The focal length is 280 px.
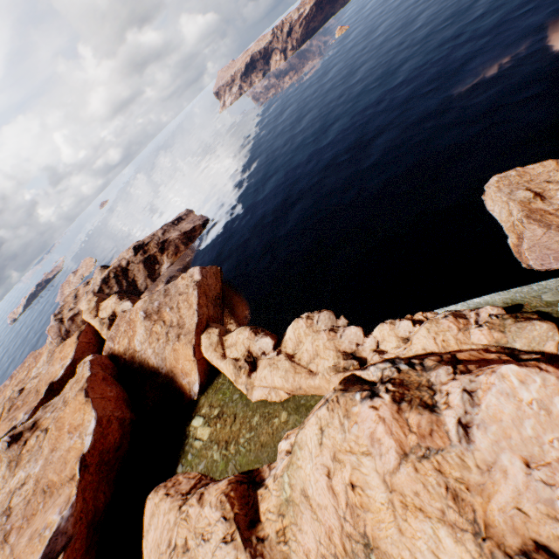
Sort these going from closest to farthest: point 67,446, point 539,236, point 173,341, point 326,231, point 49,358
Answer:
point 539,236 < point 67,446 < point 173,341 < point 326,231 < point 49,358

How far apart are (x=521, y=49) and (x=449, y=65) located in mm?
12195

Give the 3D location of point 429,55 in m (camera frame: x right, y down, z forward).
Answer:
(33.41, -49.97, 62.34)

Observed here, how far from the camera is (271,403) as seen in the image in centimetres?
3156

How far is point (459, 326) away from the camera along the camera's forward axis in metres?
22.9

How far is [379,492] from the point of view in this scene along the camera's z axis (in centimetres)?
1638

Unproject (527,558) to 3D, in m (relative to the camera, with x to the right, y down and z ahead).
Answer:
(11.39, 12.79, 12.81)

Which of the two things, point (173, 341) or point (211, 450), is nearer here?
point (211, 450)

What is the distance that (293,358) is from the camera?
32.6 meters

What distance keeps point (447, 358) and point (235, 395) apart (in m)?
25.3

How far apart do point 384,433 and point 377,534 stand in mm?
5285

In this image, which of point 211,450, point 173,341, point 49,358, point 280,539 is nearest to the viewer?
point 280,539

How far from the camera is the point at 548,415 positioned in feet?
50.2

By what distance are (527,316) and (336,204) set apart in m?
33.8

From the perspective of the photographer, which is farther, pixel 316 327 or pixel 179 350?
pixel 179 350

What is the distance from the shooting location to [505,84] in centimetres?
4269

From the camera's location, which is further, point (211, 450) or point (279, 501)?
point (211, 450)

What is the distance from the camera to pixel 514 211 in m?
28.2

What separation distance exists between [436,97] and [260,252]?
1703 inches

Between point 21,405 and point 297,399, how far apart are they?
63.4 meters

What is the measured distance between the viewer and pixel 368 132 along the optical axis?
5841 cm

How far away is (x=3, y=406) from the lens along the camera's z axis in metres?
59.6

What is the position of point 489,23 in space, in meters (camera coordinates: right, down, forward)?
(41.69, -50.88, 55.47)
